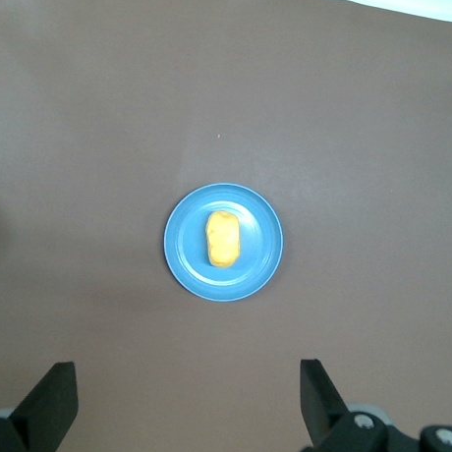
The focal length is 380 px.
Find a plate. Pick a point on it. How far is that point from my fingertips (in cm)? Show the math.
Where the fingertips would meet: at (188, 367), depth ≈ 16.4 cm
Plate: at (214, 283), depth ≈ 65.1 cm
Ahead = object depth - fingertip depth = 65.1 - 16.4 = 48.7 cm
Right of the fingertips ≈ 1.3 cm
Down from the fingertips ≈ 3.4 cm
Straight-line distance = √(ahead² + right² + down²) = √(48.7² + 1.3² + 3.4²) = 48.8 cm
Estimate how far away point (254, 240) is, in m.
0.649
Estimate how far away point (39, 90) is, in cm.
63.1
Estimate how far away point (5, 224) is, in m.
0.643
